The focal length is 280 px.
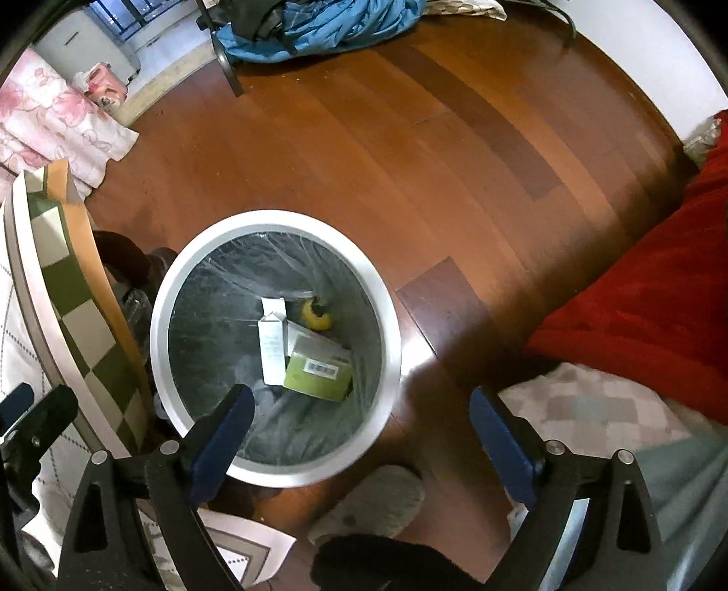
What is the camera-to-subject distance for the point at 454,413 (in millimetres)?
444

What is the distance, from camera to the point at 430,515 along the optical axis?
41.6 cm

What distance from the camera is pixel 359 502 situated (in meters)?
0.370

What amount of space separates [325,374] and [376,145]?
45.1 cm

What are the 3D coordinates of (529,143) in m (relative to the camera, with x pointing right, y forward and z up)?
(0.381, 0.504, 0.357)

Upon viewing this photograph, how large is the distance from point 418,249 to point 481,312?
15.7cm

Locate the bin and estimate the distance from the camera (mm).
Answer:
[390, 328], 205 mm

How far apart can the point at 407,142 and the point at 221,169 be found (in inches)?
16.37

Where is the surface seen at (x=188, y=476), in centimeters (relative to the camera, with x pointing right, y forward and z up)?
(-4.8, 5.4, -4.9)

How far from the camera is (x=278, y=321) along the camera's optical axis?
0.374 m

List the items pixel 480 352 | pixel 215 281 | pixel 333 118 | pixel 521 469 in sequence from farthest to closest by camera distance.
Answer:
pixel 333 118 → pixel 480 352 → pixel 215 281 → pixel 521 469

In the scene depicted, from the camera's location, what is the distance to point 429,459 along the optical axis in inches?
17.11

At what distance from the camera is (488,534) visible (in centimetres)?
39.7

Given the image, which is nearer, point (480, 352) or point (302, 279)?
point (302, 279)

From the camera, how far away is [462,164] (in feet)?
1.656

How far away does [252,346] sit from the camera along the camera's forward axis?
0.374 m

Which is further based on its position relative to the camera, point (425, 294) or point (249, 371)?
point (425, 294)

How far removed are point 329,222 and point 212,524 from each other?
49.1 centimetres
